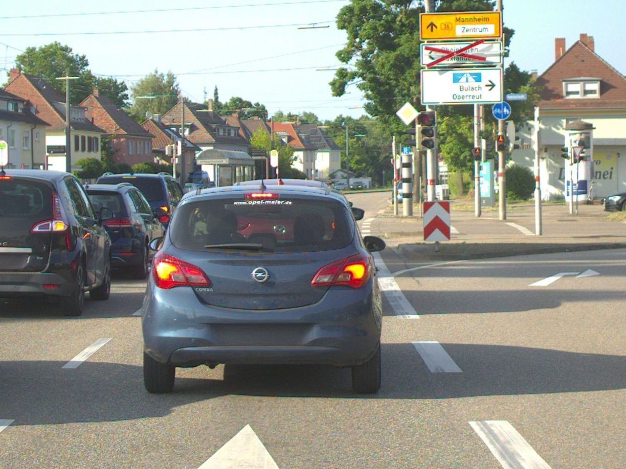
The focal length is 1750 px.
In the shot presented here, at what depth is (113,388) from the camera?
12853 millimetres

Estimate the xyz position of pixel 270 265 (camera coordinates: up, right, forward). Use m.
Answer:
(-0.21, -0.29, 11.90)

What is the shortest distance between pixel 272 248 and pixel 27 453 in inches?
110

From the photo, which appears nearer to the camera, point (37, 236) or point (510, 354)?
point (510, 354)

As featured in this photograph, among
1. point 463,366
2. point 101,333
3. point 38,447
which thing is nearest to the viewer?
point 38,447

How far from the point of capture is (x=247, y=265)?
1197 centimetres

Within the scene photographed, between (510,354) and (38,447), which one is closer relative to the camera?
(38,447)

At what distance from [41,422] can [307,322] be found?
6.55 ft

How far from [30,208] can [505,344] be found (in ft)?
18.4

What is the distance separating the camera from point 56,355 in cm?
1519

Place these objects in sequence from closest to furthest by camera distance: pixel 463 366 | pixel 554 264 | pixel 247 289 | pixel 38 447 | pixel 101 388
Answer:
pixel 38 447 → pixel 247 289 → pixel 101 388 → pixel 463 366 → pixel 554 264

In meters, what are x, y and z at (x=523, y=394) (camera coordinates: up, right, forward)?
(-1.14, 1.51, 12.63)

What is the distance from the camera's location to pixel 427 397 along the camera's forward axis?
484 inches

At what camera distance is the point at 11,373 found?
13.8 meters

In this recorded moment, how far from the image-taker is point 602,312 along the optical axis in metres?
20.5

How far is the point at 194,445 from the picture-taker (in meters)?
10.1

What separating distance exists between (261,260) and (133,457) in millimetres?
2612

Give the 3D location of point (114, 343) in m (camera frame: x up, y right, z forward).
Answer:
(-1.00, -1.83, 16.14)

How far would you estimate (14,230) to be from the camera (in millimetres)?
18817

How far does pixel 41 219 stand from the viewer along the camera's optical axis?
1898cm

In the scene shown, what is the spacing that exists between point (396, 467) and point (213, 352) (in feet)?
9.18

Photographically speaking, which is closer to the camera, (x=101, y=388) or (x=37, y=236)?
(x=101, y=388)

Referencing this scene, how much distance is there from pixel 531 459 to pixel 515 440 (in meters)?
0.76
